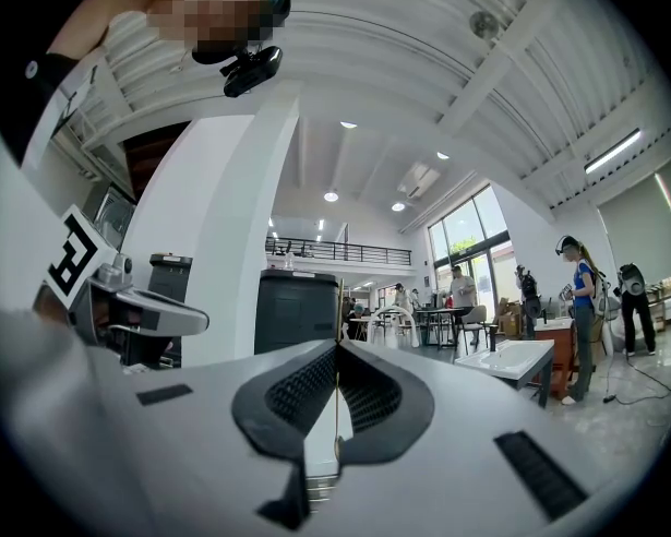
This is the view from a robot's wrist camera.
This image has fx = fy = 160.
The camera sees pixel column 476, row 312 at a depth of 2.12 m.
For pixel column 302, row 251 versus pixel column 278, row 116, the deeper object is pixel column 302, row 251.
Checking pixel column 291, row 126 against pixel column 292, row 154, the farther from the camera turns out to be pixel column 292, row 154.
